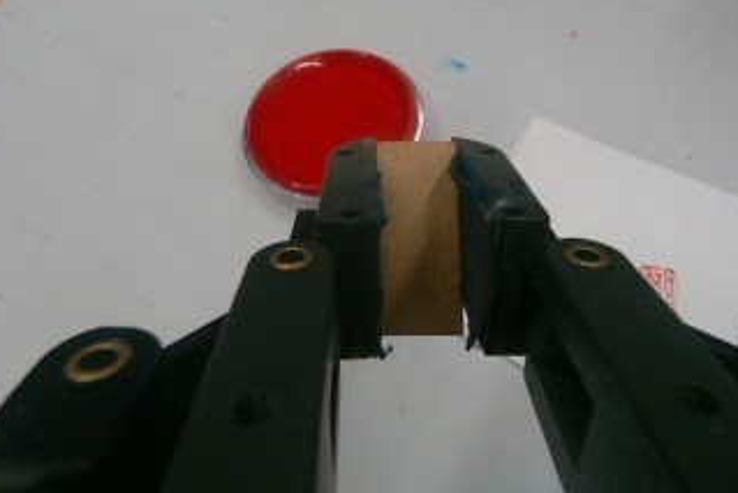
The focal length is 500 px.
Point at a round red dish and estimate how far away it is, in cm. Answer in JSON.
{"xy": [336, 98], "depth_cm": 22.6}
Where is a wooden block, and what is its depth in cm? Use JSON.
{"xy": [417, 237], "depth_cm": 10.3}
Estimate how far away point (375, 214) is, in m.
0.08
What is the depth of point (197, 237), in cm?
21.7
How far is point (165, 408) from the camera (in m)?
0.06
